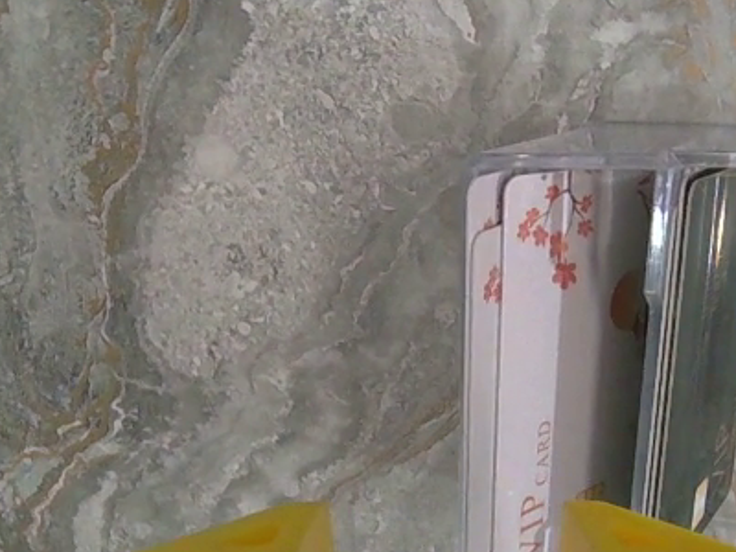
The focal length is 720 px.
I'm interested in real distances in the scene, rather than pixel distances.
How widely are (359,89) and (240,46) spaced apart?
0.03 metres

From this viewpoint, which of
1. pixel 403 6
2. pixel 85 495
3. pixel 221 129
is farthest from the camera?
pixel 85 495

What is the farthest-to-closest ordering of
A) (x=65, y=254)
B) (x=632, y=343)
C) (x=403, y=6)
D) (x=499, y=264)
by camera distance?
(x=65, y=254), (x=403, y=6), (x=632, y=343), (x=499, y=264)

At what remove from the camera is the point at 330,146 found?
0.612ft

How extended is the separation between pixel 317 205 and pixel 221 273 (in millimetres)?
35

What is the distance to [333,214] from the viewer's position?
0.628 feet

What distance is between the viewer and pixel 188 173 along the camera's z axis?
7.84 inches

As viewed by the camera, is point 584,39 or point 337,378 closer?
point 584,39

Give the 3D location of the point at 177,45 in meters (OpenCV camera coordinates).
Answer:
(-0.049, -0.060, 0.190)

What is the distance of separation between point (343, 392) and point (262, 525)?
121 mm

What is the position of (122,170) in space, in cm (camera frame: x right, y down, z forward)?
(-6.7, -2.9, 20.4)

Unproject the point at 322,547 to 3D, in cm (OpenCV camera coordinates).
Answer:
(-0.5, 3.3, 8.8)

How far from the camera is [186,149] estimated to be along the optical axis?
0.20m

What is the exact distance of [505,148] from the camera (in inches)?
6.87

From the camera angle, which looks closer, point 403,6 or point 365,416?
point 403,6

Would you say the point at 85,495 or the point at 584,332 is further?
the point at 85,495

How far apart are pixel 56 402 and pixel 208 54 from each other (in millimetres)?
119

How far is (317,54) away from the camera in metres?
0.18

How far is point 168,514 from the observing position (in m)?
0.23

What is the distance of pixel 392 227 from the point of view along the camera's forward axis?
0.617 ft

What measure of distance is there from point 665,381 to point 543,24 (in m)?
0.09

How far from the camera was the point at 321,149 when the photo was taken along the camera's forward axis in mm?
188

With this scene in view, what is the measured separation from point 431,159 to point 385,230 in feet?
0.07
